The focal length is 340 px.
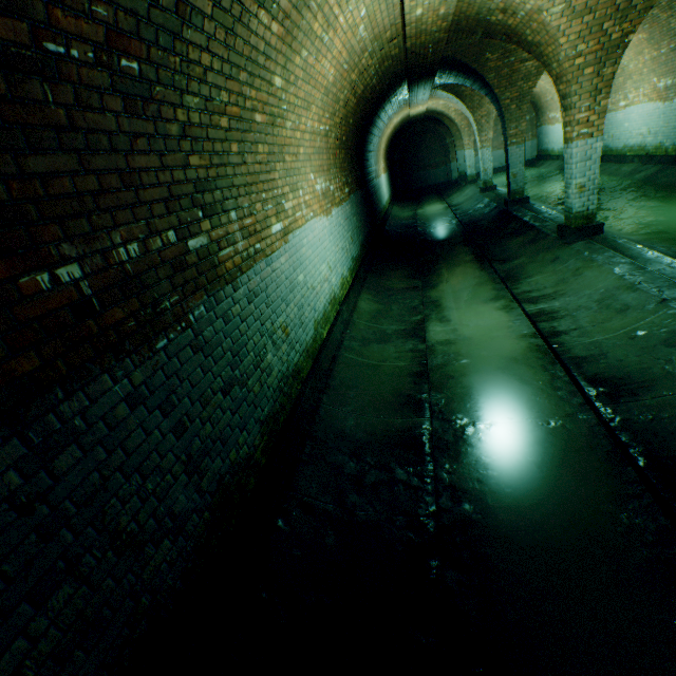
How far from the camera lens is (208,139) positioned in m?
2.71

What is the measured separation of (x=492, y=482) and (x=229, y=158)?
3.83m

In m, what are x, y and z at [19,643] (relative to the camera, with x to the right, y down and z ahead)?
(-1.22, 1.17, 1.30)

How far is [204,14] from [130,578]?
3.44 metres

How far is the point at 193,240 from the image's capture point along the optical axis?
255 centimetres

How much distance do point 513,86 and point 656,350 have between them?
9437 mm

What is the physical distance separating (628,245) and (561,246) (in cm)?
112

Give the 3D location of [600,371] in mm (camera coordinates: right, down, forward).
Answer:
(3011, 382, 3877)

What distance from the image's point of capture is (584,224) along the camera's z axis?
22.6ft

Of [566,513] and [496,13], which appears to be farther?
[496,13]

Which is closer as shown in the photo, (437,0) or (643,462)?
(643,462)

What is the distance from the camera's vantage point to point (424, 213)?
17797mm

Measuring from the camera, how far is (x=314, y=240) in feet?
17.8

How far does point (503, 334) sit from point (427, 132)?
23.3 meters

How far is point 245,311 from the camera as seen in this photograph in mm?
3164

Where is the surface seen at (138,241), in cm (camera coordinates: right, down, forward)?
(-120, -58, 204)

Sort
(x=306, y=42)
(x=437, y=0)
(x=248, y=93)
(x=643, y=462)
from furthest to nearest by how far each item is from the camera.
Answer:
(x=437, y=0), (x=306, y=42), (x=248, y=93), (x=643, y=462)

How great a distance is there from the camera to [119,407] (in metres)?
1.82

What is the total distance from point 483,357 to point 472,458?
1.94m

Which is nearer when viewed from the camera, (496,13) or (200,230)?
(200,230)

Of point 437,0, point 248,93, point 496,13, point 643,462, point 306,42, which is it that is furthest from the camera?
point 496,13

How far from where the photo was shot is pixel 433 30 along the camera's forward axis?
6137 millimetres

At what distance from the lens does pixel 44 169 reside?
4.98ft
